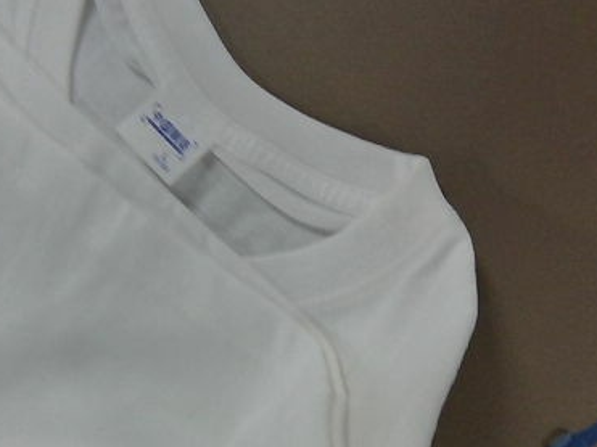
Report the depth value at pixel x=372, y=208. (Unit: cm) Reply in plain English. The distance between the lens and pixel x=372, y=208 is 27.9 centimeters.
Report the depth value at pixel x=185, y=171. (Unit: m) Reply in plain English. The distance from the camera to pixel x=185, y=171 is 0.293 meters.
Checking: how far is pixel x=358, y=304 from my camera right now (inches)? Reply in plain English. From the viewpoint of this photo, pixel x=358, y=304 is 10.4 inches away.
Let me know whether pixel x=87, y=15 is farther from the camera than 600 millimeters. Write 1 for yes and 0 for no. 0
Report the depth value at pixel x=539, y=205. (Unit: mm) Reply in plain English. The distance from the camera to pixel x=539, y=205 is 272 millimeters.
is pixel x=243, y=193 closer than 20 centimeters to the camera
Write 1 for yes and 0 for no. 0
